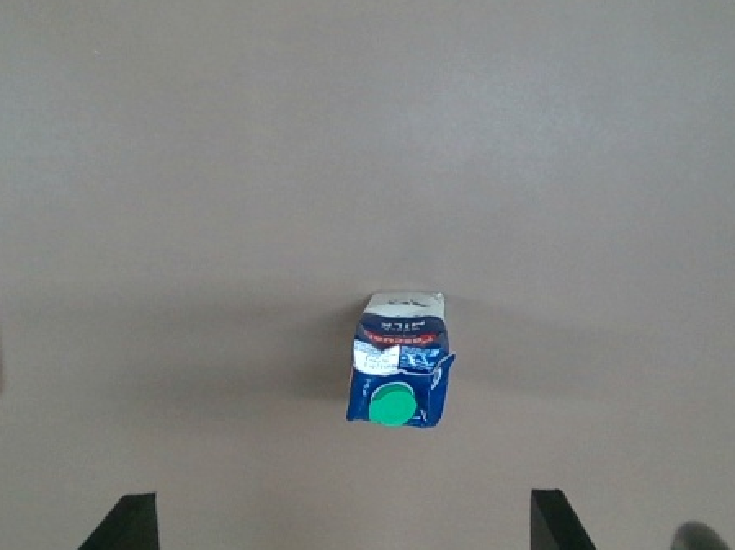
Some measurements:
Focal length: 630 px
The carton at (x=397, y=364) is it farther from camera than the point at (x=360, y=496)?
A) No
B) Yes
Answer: A)
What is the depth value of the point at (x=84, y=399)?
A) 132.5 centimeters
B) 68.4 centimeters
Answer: B)
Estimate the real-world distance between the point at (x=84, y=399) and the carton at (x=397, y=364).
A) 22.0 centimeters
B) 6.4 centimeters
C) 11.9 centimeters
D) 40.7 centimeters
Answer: D)
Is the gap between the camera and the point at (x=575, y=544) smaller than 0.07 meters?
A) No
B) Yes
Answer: A)
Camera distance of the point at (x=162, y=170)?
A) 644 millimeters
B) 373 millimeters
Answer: A)
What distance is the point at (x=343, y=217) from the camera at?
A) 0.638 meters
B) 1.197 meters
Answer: A)
